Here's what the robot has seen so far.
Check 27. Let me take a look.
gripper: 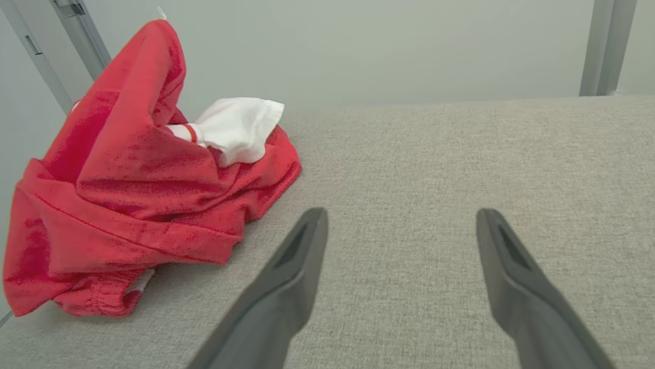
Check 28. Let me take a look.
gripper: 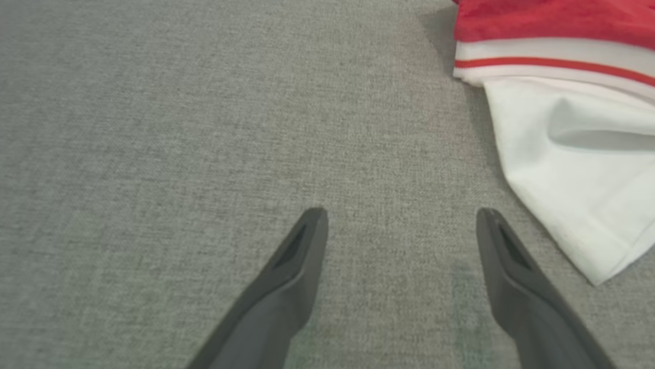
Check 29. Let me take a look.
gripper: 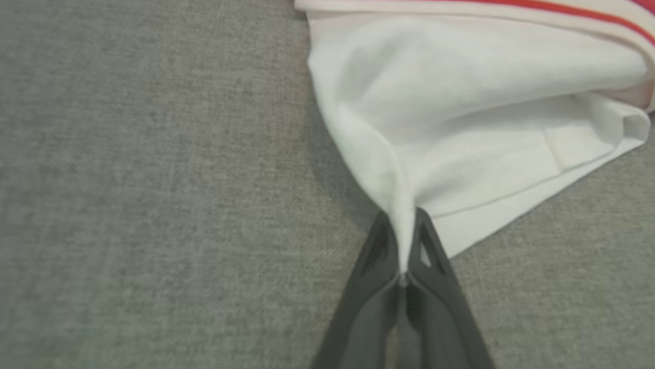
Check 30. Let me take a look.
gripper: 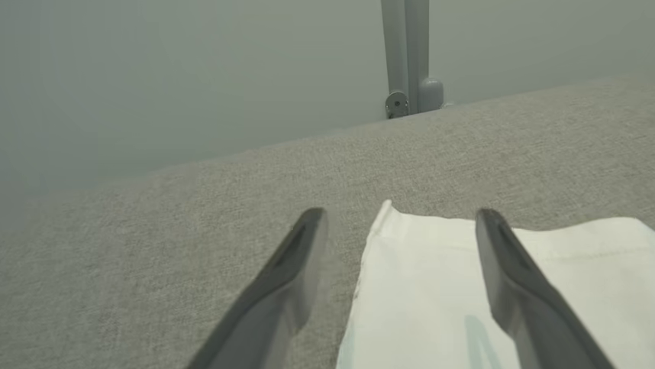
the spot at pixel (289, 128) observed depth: 565 millimeters.
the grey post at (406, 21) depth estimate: 501 millimeters.
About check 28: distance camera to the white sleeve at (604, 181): 124 millimeters.
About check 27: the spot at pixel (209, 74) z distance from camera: 762 millimeters.
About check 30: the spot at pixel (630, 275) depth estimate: 117 millimeters.
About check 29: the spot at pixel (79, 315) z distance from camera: 76 millimeters.
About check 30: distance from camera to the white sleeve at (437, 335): 125 millimeters.
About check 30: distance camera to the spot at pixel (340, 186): 202 millimeters.
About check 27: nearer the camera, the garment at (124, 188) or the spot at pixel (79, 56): The garment at (124, 188).
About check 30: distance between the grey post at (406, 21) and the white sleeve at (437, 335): 469 millimeters.
